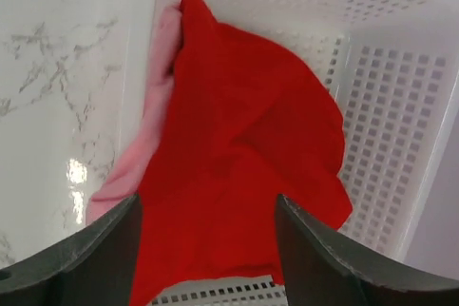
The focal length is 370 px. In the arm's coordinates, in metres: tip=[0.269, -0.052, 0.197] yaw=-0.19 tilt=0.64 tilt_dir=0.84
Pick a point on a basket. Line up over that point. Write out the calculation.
Basket: pixel (403, 115)
Where the gripper would land: (162, 151)
Offset right in the picture ≈ 0.225 m
Offset up in the picture ≈ -0.007 m, after correcting for the viewing angle (in raw pixels, the point is above the landing spot)
Picture right, in the arm's axes = (cos(yaw), sin(yaw)) = (cos(-0.19), sin(-0.19)) = (0.982, -0.189)
Picture up, in the arm's axes = (-sin(yaw), cos(yaw)) = (0.189, 0.982)
Move = offset right × picture right + offset up × picture up = 0.225 × (0.982, -0.189) + (-0.007) × (0.189, 0.982) = (0.220, -0.049) m
Target = tip + move = (0.269, -0.052) + (0.220, -0.049) = (0.489, -0.101) m
Distance to move = √(0.220² + (-0.049)²) = 0.225 m
Already lined up (within 0.02 m)? 0.225 ≥ 0.02, so no
